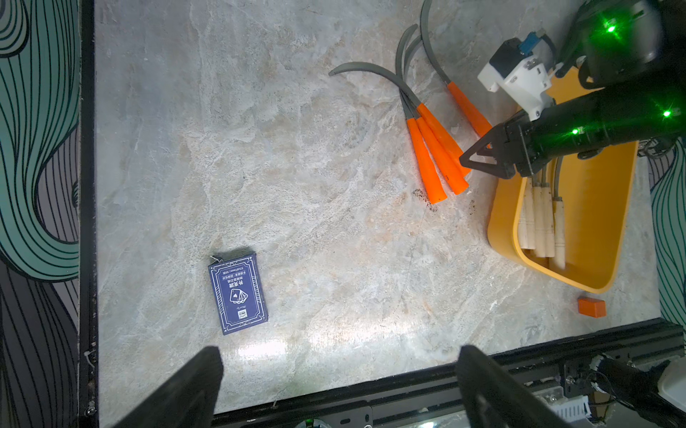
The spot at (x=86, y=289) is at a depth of 13.2 in.
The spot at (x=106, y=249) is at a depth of 12.2 in.
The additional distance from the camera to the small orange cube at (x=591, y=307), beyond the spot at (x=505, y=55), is 8.0 in.
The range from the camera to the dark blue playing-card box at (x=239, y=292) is 12.9 in.
